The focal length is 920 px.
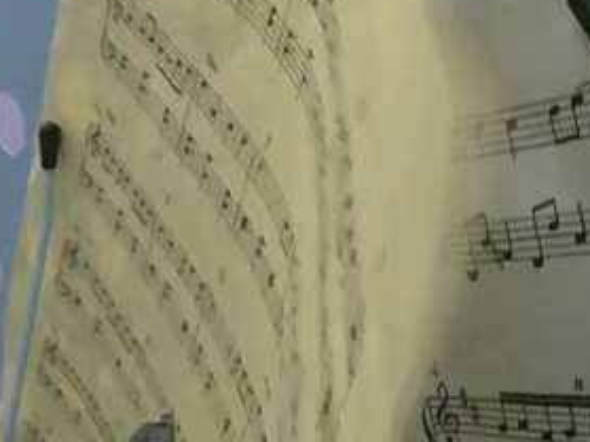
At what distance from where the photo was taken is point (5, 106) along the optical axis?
0.953 feet

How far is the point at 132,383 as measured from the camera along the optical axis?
0.765ft

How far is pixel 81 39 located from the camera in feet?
0.762

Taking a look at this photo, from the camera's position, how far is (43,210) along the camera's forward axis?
0.266 meters

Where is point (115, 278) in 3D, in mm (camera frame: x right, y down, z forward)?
(-47, 15, 236)

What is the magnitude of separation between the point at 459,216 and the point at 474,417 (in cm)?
4.2

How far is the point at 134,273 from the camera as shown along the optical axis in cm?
22.7

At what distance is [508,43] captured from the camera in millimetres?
156

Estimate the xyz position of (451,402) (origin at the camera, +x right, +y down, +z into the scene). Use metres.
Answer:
(0.032, 0.037, 0.189)

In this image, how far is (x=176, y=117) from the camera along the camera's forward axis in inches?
8.05

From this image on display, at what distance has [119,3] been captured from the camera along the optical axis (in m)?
0.216

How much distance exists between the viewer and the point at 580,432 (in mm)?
166

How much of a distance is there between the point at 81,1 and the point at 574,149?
0.132m

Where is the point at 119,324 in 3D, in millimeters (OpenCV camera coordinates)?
(-46, 27, 235)
